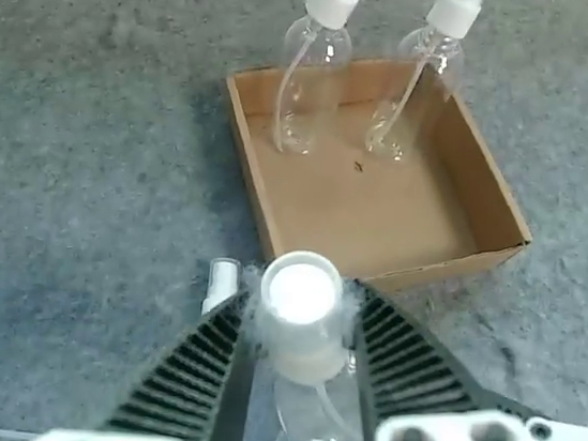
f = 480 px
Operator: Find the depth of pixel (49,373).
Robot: 242 mm
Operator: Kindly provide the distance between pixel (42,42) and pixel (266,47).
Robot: 143 mm
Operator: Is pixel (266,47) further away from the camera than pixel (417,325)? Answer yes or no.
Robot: yes
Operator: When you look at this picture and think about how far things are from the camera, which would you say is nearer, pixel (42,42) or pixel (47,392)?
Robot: pixel (47,392)
